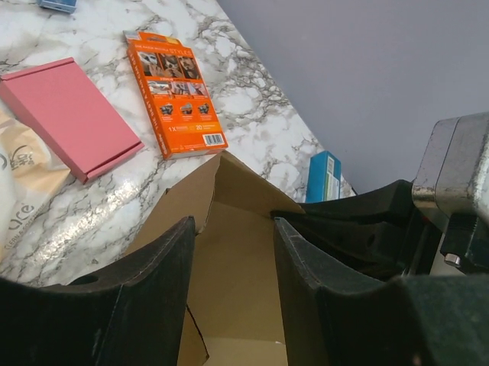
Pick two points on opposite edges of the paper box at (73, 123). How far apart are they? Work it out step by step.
Real size ≈ 13.2 cm
Edges: (29, 69), (111, 168)
Size in the image = √((111 − 29)² + (168 − 69)²) = 129 px
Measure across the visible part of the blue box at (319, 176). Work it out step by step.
Real size ≈ 6.1 cm
Edges: (308, 176), (340, 178)
Size in the image = √((340 − 308)² + (178 − 176)²) = 32 px
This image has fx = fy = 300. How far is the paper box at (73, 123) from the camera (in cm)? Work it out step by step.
Depth = focal length × real size / size in the image = 300 × 13.2 / 129 = 30.7 cm
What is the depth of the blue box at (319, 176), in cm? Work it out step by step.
Depth = focal length × real size / size in the image = 300 × 6.1 / 32 = 57.2 cm
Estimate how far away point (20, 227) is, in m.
0.247
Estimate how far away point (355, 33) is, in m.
0.555
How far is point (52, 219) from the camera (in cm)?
30.2
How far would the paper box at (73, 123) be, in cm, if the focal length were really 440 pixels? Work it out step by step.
Depth = focal length × real size / size in the image = 440 × 13.2 / 129 = 45.0 cm
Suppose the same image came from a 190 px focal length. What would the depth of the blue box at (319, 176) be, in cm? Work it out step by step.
Depth = focal length × real size / size in the image = 190 × 6.1 / 32 = 36.2 cm
